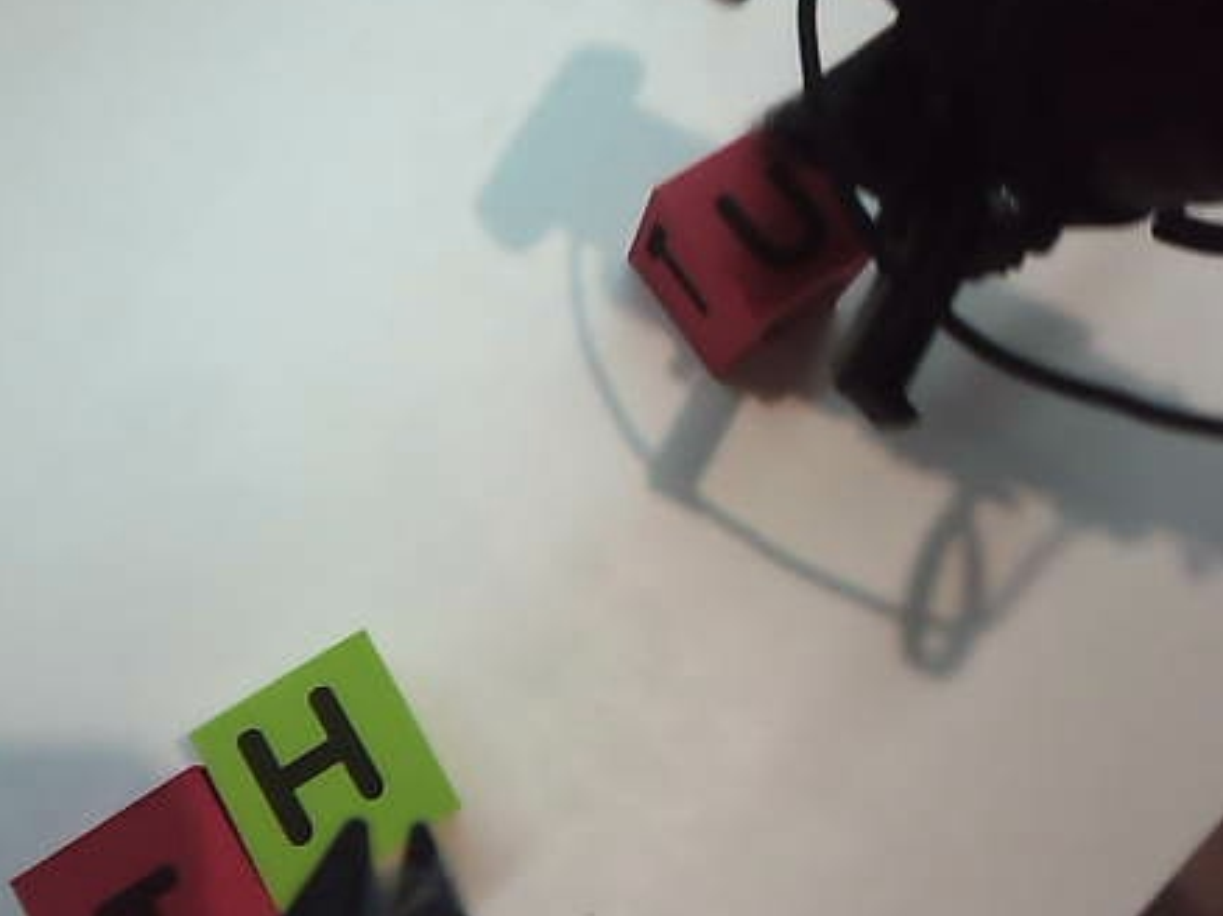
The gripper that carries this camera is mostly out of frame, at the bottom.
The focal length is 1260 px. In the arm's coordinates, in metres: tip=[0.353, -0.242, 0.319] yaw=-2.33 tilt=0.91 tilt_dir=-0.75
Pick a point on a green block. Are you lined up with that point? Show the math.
Green block: pixel (325, 747)
Spot straight below the gripper: (469, 900)
Error right in the image ~ -0.037 m
Error up in the image ~ 0.034 m
Image right, in the arm's axes = (cos(yaw), sin(yaw)) = (cos(-2.33), sin(-2.33)) = (-0.688, -0.725)
Image up, in the arm's axes = (-sin(yaw), cos(yaw)) = (0.725, -0.688)
Move = error right * image right + error up * image up = -0.037 * (-0.688, -0.725) + 0.034 * (0.725, -0.688) = (0.050, 0.003) m
New position = tip + move = (0.353, -0.242) + (0.050, 0.003) = (0.403, -0.239) m
Distance to move = sqrt(0.050**2 + 0.003**2) = 0.050 m
Lined up (within 0.02 m)? 0.050 >= 0.02, so no
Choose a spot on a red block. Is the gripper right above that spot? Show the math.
Red block: pixel (152, 909)
Spot straight below the gripper: (469, 900)
Error right in the image ~ -0.075 m
Error up in the image ~ -0.004 m
Image right, in the arm's axes = (cos(yaw), sin(yaw)) = (cos(-2.33), sin(-2.33)) = (-0.688, -0.725)
Image up, in the arm's axes = (-sin(yaw), cos(yaw)) = (0.725, -0.688)
Move = error right * image right + error up * image up = -0.075 * (-0.688, -0.725) + (-0.004) * (0.725, -0.688) = (0.049, 0.057) m
New position = tip + move = (0.353, -0.242) + (0.049, 0.057) = (0.402, -0.185) m
Distance to move = sqrt(0.049**2 + 0.057**2) = 0.075 m
Lined up (within 0.02 m)? 0.075 >= 0.02, so no
